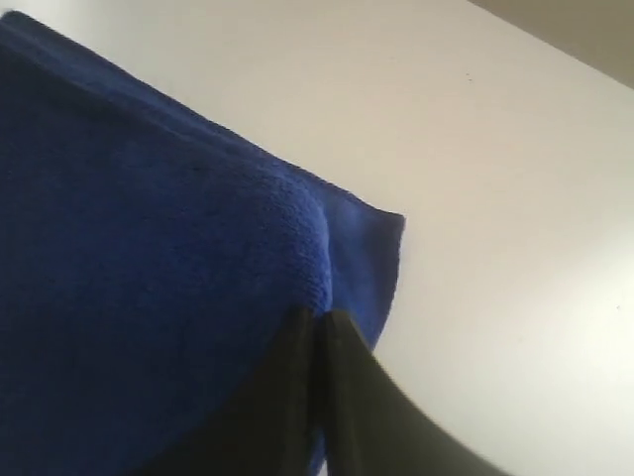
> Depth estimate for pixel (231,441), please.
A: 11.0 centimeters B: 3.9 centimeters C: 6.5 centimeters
C
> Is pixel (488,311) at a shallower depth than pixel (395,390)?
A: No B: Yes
A
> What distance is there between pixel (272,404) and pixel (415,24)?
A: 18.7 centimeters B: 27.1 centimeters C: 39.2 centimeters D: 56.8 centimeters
C
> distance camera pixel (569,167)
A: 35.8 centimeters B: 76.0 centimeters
A
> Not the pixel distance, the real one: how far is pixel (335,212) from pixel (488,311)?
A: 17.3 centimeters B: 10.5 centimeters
B
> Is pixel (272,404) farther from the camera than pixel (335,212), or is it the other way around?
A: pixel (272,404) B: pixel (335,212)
B
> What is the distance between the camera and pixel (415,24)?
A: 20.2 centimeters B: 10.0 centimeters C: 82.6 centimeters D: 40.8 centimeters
D
